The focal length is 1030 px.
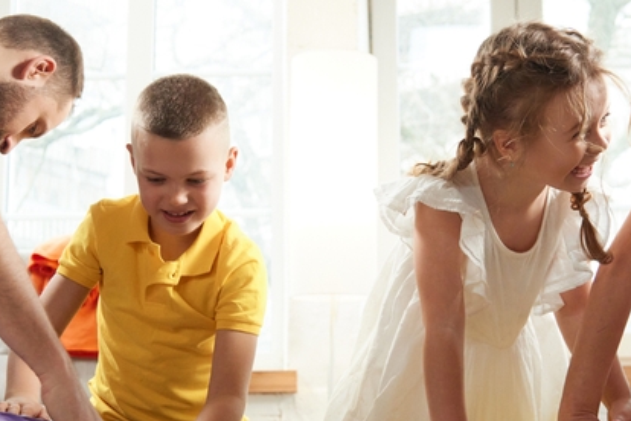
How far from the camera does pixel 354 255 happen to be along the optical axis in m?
2.52

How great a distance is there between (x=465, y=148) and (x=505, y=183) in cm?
8

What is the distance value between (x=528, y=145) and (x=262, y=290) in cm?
43

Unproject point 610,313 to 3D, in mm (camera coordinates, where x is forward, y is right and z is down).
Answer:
(1220, 347, 122)

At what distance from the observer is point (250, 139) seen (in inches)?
128

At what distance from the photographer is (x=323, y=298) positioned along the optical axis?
2.54 metres

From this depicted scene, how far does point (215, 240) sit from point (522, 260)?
460 mm

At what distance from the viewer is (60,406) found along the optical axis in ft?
3.15

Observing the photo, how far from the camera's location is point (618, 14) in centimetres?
326

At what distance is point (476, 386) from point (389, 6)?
1921 millimetres

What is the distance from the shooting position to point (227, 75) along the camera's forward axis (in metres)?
3.29

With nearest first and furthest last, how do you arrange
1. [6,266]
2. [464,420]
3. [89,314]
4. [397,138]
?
[6,266] < [464,420] < [89,314] < [397,138]

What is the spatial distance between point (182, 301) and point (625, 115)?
2.59ft

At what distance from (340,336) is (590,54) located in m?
1.23

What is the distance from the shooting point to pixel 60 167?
3.25 meters

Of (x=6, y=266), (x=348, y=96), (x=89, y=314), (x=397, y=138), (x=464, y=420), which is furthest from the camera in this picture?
(x=397, y=138)

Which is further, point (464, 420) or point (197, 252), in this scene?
point (197, 252)

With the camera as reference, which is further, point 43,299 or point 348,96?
point 348,96

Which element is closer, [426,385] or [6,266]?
[6,266]

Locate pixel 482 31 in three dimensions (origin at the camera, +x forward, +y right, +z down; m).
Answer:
(3.24, 0.51, -0.55)

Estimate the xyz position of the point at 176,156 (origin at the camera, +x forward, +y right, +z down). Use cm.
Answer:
(146, -20, -8)

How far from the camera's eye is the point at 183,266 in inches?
60.6

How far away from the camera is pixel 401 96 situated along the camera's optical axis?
3.21 meters
